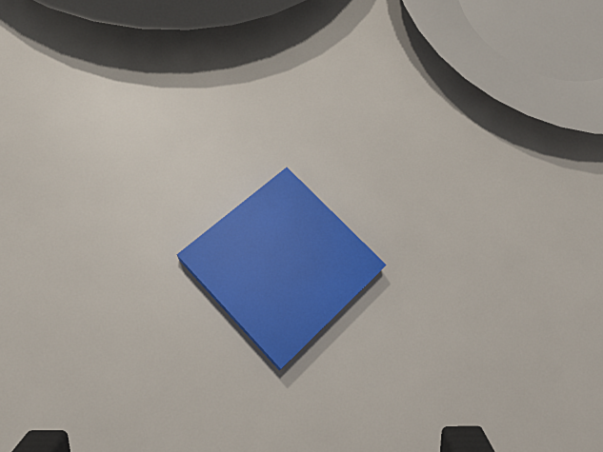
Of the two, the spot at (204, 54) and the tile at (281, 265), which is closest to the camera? The tile at (281, 265).
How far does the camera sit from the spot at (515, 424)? 21.3 cm.
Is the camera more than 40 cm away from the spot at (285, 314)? No.
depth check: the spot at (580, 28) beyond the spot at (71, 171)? Yes.
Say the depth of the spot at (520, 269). 24.1 cm.
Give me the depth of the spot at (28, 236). 21.7 cm.
